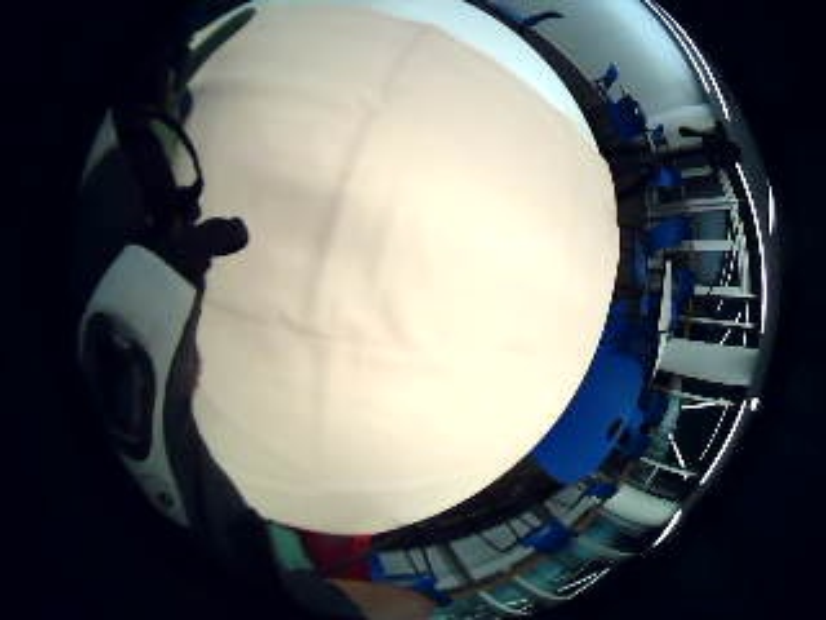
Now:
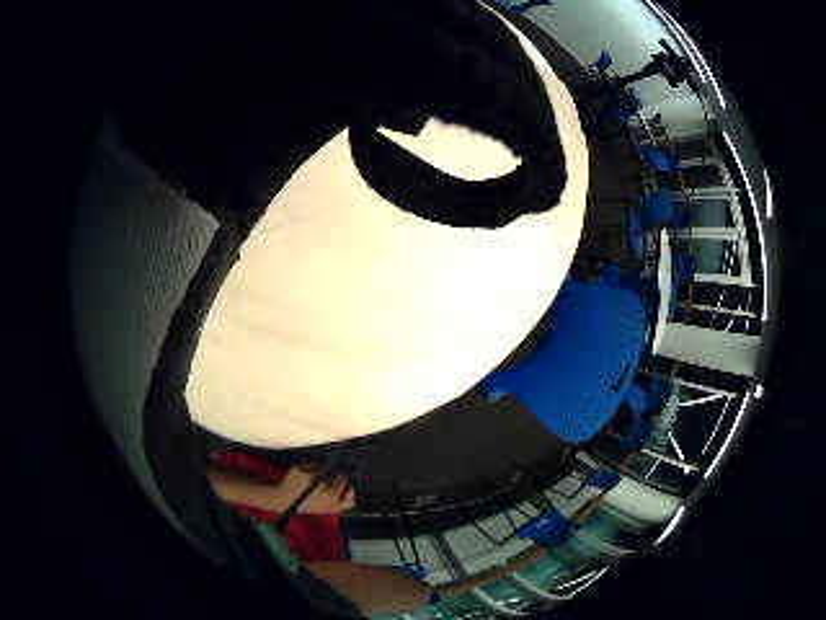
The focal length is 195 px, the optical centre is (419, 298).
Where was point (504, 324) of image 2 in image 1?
[528, 446]
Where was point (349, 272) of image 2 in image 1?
[420, 459]
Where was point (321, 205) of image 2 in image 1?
[393, 424]
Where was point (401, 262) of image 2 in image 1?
[461, 443]
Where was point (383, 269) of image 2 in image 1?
[446, 451]
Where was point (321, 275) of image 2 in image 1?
[398, 465]
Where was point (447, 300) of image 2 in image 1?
[490, 451]
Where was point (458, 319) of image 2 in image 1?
[496, 457]
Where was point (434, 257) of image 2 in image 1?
[486, 431]
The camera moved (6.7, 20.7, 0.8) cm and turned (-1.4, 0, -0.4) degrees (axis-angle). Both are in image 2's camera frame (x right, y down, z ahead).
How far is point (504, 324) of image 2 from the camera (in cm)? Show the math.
Same point in image 1: (528, 446)
Lens distortion: too large to triangulate
Depth by eye ~ 24.1 cm
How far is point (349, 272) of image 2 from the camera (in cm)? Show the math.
Same point in image 1: (420, 459)
Lens distortion: too large to triangulate
Depth by eye ~ 18.0 cm
